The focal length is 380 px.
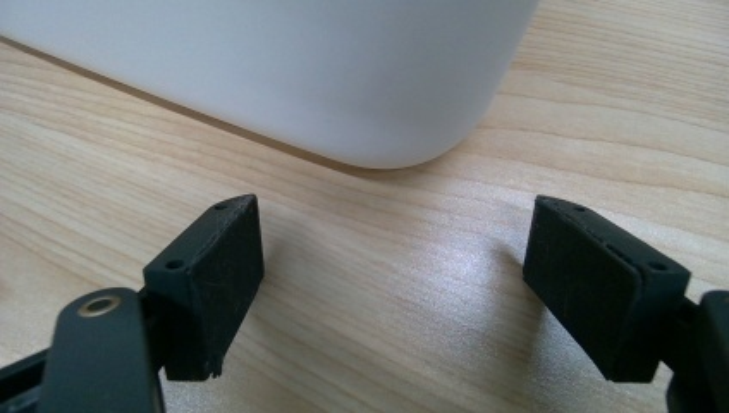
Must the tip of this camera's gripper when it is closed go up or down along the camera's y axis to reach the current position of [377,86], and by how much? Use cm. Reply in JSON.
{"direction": "up", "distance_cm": 3.2}

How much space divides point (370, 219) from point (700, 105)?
0.423 feet

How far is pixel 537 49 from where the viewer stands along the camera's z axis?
0.15 m

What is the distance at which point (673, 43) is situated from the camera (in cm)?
14.9

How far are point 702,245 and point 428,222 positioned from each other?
8.0 cm

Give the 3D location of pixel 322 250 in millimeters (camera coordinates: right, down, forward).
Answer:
(-12, 13, 107)

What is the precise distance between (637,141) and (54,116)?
20.0cm

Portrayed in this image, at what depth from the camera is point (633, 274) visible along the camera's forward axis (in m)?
0.06

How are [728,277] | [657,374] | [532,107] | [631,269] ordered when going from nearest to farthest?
1. [631,269]
2. [657,374]
3. [728,277]
4. [532,107]

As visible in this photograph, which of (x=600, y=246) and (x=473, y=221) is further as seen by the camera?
(x=473, y=221)

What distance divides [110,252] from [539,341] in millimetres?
119

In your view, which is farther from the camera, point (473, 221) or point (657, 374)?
point (473, 221)

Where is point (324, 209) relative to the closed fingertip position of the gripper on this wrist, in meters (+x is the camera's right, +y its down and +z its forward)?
(-0.021, -0.006, 0.000)

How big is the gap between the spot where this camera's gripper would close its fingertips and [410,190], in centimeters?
1.3

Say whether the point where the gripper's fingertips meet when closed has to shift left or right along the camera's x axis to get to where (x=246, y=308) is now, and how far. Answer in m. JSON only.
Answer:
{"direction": "left", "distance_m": 0.034}

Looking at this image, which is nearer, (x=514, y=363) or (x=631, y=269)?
(x=631, y=269)

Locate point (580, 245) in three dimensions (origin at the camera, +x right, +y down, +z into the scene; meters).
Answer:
(0.043, 0.008, 0.073)

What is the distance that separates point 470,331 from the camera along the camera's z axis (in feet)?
0.32

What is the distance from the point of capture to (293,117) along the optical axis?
0.10 metres

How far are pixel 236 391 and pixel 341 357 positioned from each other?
1.03 inches

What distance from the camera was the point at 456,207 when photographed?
0.373ft

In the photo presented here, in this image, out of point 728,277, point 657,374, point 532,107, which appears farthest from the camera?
point 532,107

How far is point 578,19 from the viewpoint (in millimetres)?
155

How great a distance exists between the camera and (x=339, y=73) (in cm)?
7.9

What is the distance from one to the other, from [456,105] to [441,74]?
1.3 cm

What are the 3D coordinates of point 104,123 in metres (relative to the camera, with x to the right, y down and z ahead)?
(-0.089, -0.028, 0.127)

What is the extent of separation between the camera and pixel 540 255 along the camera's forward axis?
8.6 centimetres
